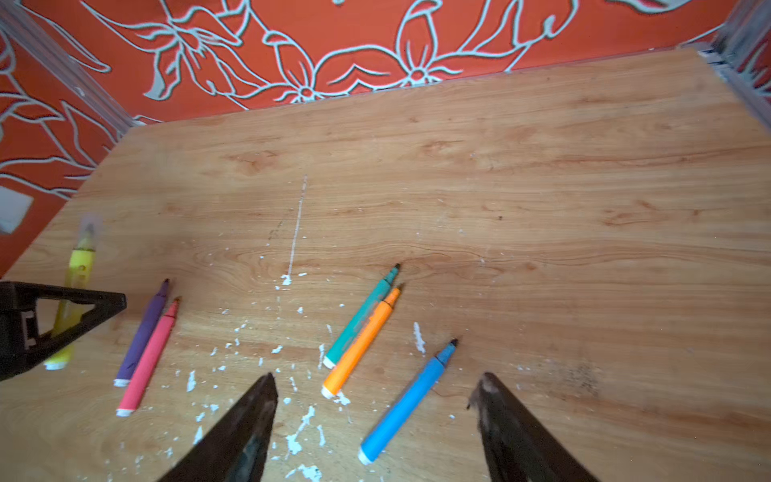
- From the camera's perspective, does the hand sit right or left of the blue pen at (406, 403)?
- Left.
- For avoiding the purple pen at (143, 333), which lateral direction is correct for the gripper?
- Right.
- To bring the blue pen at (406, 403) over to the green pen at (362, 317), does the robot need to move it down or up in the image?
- Up.
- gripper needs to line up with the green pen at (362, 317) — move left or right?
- Left.
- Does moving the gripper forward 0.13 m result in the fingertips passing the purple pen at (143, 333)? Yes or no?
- No.
